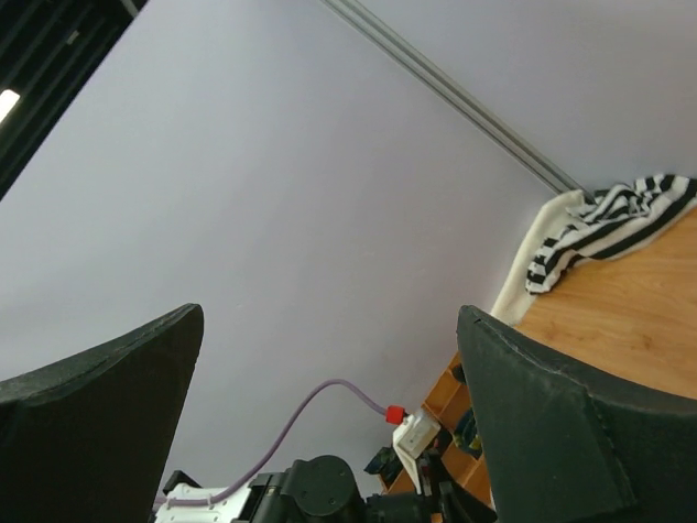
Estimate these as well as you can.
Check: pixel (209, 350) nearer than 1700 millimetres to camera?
Yes

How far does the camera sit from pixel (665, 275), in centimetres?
Close to 61.9 centimetres.

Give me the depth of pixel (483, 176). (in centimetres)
Estimated at 89.7 centimetres.

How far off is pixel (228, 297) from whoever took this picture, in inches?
32.5 inches from the camera.

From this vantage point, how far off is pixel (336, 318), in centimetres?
Approximately 86.4 centimetres.

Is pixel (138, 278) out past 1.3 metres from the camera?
No

